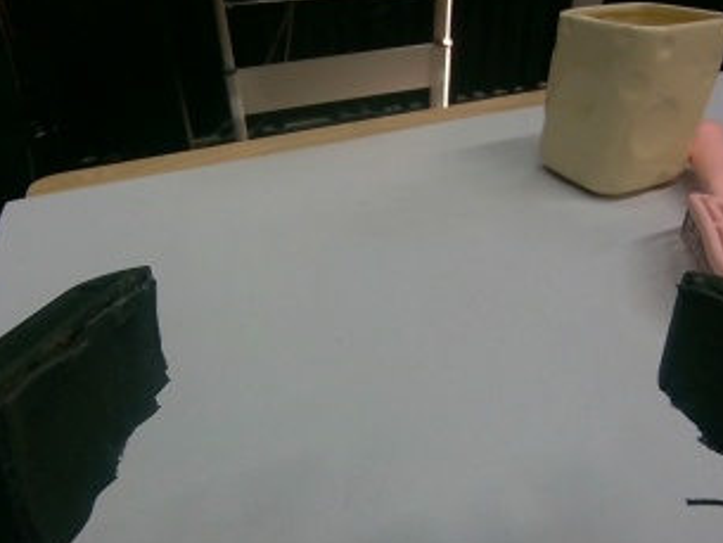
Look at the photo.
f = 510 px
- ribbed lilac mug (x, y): Not in this picture.
- can see the cup: Yes.
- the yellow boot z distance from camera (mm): Not visible.
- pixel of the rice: No rice visible.
